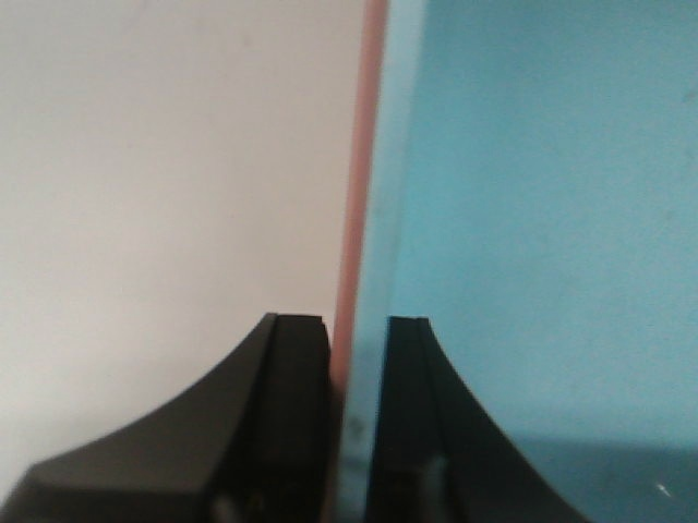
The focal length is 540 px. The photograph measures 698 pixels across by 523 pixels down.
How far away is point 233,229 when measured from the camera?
240 mm

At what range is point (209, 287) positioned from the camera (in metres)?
0.245

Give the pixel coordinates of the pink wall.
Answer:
[365, 163]

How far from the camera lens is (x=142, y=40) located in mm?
239

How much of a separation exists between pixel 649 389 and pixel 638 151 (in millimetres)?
91

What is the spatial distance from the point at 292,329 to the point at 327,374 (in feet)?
0.058

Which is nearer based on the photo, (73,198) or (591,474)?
(591,474)

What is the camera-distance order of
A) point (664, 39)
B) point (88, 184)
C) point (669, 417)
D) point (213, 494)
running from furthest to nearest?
1. point (88, 184)
2. point (669, 417)
3. point (664, 39)
4. point (213, 494)

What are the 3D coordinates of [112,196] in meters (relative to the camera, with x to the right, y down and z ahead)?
(-0.098, -0.018, 0.238)

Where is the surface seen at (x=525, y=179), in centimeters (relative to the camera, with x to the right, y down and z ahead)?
(6.7, -2.1, 19.2)

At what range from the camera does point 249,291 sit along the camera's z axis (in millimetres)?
250

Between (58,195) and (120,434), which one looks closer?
(120,434)

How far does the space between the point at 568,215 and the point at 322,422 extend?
14.7 cm

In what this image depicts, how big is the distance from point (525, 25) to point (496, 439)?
14.9 cm

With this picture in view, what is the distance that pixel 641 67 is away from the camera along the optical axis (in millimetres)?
179

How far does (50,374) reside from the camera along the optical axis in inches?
9.09

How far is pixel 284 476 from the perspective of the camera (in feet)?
0.242

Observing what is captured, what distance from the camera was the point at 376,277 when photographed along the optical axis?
93mm

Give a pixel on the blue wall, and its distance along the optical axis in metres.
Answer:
(525, 217), 0.195 metres

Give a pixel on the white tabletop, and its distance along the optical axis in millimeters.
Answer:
[164, 163], 237 millimeters
